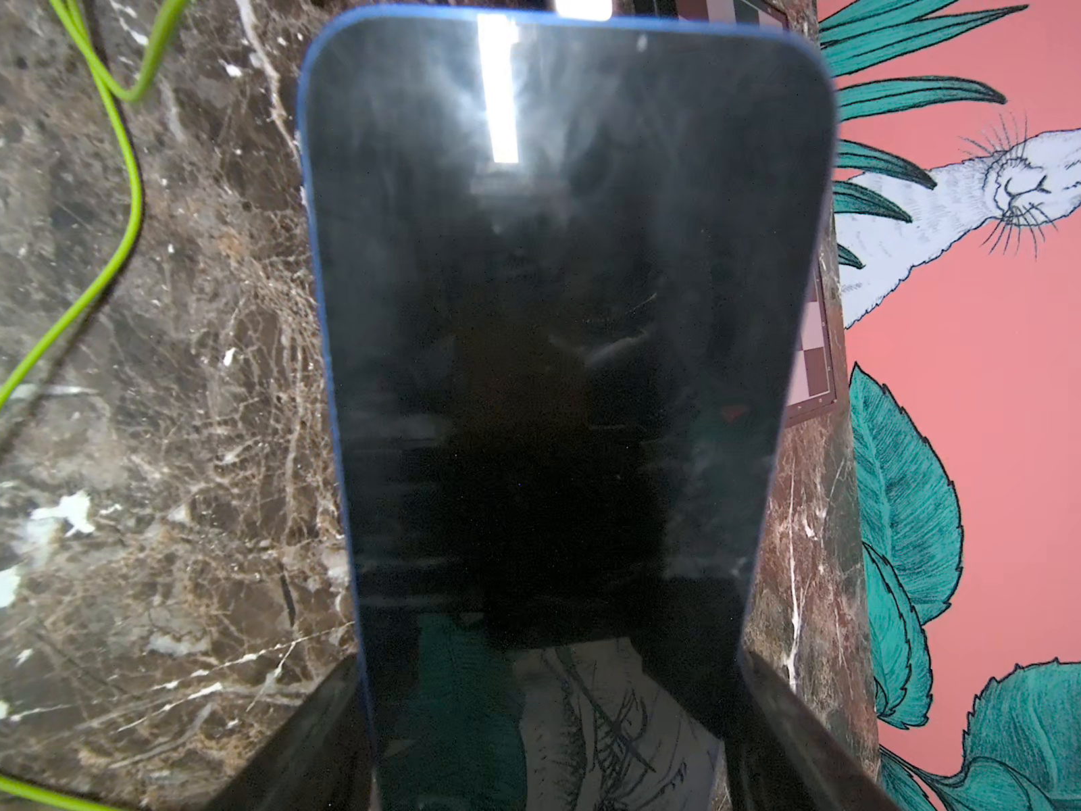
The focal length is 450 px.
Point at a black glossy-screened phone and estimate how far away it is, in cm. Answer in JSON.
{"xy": [565, 184], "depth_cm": 6.3}
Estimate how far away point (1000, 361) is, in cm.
38.2
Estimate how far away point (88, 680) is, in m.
0.13
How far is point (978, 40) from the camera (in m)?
0.38
